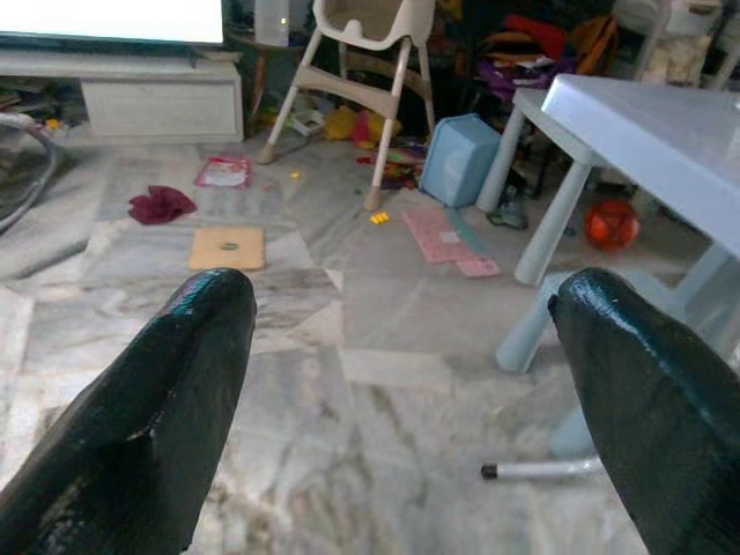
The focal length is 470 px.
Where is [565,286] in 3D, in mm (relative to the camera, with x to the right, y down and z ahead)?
(40, 3, 96)

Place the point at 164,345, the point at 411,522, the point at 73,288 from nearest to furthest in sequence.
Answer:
the point at 164,345 → the point at 411,522 → the point at 73,288

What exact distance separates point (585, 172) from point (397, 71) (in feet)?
2.41

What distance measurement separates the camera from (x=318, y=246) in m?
1.44

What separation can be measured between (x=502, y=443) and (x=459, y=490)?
153 mm

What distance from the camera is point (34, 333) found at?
3.477 ft

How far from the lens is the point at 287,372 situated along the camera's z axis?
1064 millimetres

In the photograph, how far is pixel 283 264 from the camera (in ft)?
4.45

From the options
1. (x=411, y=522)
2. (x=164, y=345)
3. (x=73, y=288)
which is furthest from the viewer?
(x=73, y=288)

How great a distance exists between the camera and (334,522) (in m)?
0.84

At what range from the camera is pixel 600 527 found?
0.88 m

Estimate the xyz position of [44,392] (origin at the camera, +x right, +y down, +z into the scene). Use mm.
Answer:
(-659, 245, 950)

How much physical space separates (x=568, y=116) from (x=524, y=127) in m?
1.09

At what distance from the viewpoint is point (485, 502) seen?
0.89 metres

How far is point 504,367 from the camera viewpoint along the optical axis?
44.80 inches

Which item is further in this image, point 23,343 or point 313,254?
point 313,254

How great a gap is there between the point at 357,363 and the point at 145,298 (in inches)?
22.19

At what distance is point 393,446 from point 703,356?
3.130 feet

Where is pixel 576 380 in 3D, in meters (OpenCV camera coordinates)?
(0.042, 0.022, 0.095)

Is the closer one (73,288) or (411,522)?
(411,522)

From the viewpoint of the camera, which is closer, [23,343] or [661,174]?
[661,174]

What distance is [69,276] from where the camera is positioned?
1211mm

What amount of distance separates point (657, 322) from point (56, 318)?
50.89 inches
